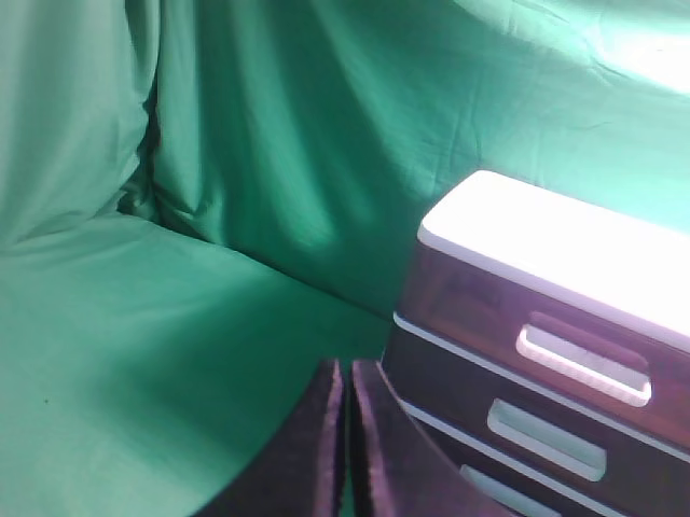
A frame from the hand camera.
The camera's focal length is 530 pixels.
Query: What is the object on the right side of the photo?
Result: A dark drawer unit with a white top
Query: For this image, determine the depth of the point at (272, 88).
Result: 29.2 in
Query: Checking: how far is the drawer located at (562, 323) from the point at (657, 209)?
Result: 9.2 in
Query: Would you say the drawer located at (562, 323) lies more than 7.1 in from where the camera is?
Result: yes
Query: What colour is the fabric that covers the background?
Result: The fabric in the background is green.
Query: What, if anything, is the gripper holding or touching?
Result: The gripper does not appear to be holding or touching anything.
